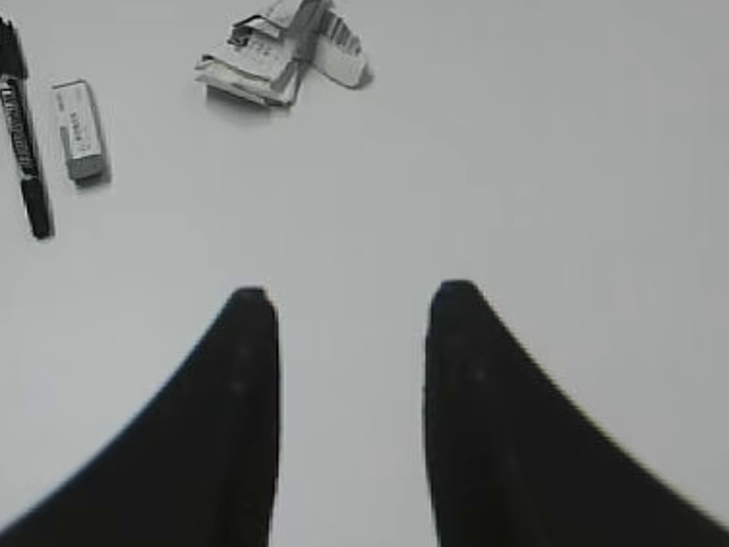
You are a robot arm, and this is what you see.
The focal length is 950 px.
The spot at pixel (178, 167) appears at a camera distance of 40.6 centimeters.
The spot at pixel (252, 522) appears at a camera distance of 9.9 centimeters.
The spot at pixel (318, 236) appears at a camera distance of 38.6 centimeters.
